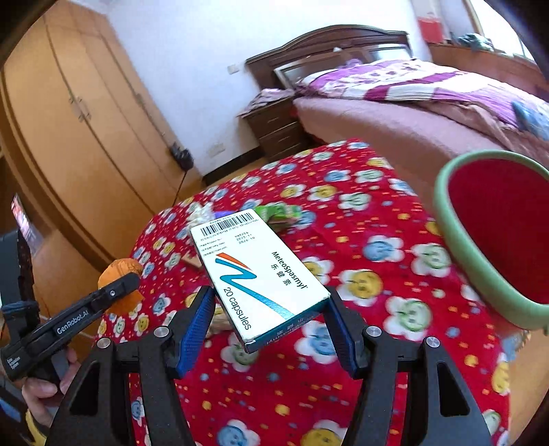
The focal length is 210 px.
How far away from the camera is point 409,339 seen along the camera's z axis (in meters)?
0.12

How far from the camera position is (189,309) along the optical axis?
0.09 meters

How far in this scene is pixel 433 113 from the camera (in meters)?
0.54

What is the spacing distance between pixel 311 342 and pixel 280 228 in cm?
14.6

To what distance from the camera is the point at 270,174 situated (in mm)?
394

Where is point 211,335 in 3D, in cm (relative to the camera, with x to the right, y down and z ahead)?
(-6.0, 10.4, 19.5)

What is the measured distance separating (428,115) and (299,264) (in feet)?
2.83

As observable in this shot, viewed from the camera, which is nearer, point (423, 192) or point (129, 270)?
point (129, 270)

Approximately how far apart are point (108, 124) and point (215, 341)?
1.14 metres

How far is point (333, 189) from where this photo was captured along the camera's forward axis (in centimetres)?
27.8

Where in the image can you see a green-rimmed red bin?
(456,237)

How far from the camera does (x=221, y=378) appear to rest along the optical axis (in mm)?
156

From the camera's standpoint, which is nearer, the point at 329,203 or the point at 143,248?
the point at 329,203

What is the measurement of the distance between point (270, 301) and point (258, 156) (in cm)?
207.6

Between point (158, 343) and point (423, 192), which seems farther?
point (423, 192)

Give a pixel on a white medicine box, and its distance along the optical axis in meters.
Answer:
[257,271], 0.111 meters

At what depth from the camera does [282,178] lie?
0.36 m

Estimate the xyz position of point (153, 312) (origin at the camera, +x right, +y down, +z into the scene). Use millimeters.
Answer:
(-166, 111, 257)

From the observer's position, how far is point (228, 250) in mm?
122
